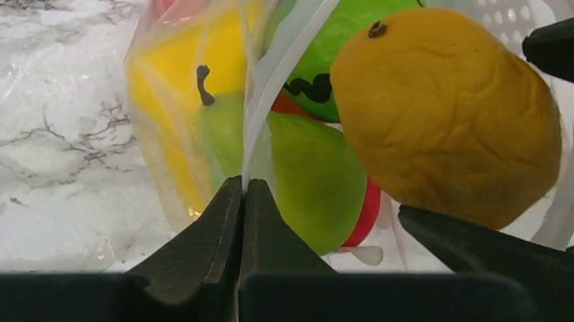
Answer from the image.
Pick false or true: the green pear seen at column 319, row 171 is to the left of the yellow fruit seen at column 449, row 120.
A) false
B) true
B) true

Is the claim 'the yellow fruit seen at column 449, row 120 is nearer the camera than the green pear' true?
A) yes
B) no
A) yes

If a point cloud filter discards everything beyond a cutoff distance, which of the green pear or the yellow fruit seen at column 449, row 120 could survive while the other is cut?
A) the green pear
B) the yellow fruit
B) the yellow fruit

If I put my fingers on the right side of the green pear, from the camera's view, are they between the green pear and the yellow fruit seen at column 449, row 120?
A) yes
B) no
A) yes

